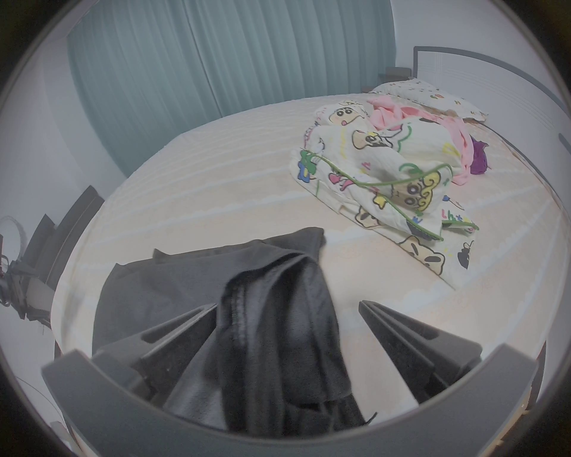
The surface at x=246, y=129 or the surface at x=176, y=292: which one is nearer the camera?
surface at x=176, y=292
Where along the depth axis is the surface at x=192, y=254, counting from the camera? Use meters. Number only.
0.166
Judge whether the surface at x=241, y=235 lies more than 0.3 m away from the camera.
No.
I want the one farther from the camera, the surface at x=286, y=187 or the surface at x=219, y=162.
surface at x=219, y=162
